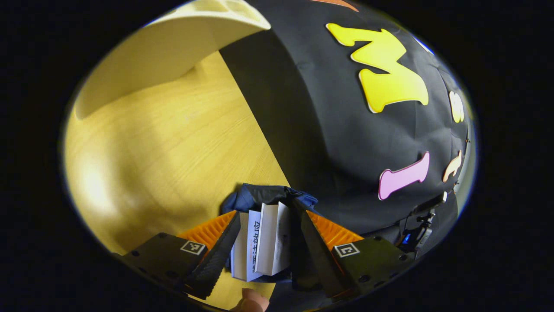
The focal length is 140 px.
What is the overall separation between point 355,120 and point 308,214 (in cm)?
27.0

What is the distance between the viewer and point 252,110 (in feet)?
1.103

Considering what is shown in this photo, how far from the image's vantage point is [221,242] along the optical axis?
0.078m

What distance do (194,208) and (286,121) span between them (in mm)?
288

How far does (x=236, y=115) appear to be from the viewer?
28.6 cm

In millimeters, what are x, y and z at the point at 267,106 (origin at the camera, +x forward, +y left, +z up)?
(319, 22, 143)

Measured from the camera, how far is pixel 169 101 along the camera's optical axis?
0.467 ft

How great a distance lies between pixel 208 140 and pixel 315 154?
0.270 metres

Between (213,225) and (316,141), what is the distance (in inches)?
12.12

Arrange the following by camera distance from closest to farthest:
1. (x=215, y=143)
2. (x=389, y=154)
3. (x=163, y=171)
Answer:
1. (x=163, y=171)
2. (x=215, y=143)
3. (x=389, y=154)

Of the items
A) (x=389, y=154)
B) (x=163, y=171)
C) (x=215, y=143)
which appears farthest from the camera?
(x=389, y=154)

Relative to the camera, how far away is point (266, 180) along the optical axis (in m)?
0.357

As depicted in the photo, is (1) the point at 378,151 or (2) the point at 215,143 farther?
(1) the point at 378,151

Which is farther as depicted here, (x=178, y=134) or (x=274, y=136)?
(x=274, y=136)

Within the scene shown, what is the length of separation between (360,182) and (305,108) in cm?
31.4

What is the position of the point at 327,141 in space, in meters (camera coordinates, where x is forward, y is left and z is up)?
(0.327, -0.130, 0.045)

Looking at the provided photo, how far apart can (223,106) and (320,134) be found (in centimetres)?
23.6

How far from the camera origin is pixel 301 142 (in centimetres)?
35.2

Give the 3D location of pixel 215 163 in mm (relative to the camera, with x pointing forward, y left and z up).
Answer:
(217, 103, -12)

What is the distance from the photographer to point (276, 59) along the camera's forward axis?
23.5 cm

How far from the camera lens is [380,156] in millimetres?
308

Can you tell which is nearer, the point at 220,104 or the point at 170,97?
the point at 170,97

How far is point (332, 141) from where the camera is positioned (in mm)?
324
